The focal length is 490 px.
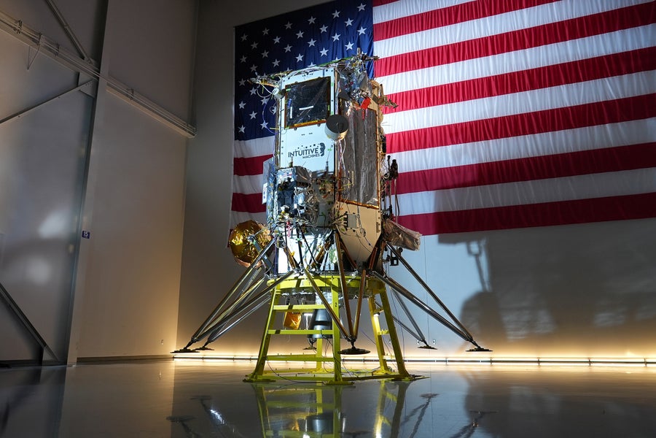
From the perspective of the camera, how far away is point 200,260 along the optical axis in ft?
34.3

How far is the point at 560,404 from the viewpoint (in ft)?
9.57

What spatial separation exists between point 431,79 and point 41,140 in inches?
260

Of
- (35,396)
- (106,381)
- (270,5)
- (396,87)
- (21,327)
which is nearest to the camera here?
(35,396)

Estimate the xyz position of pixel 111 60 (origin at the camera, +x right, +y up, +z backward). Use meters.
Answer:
(-4.09, 2.98, -9.28)

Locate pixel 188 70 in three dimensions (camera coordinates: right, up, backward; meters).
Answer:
(-3.25, 3.46, -11.44)

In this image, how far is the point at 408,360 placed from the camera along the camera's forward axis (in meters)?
8.32

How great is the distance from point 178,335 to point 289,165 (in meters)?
6.66

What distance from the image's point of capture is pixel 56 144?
7887 millimetres

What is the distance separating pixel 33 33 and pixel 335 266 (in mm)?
6393

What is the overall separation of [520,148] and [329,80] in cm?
439

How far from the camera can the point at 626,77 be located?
7723 millimetres

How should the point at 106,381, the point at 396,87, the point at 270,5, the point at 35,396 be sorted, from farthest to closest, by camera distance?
the point at 270,5, the point at 396,87, the point at 106,381, the point at 35,396

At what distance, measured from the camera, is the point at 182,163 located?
11000mm

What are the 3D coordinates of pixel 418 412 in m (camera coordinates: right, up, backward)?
(0.46, -1.00, -2.53)

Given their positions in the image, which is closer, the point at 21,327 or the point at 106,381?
the point at 106,381

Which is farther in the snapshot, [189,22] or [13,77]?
[189,22]

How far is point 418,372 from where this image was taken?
5.89m

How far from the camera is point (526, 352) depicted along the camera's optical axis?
7723mm

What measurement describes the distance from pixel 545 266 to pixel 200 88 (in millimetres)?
8218

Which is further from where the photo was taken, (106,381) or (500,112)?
(500,112)

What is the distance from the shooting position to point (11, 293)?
6.96 m

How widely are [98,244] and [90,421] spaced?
7.06m
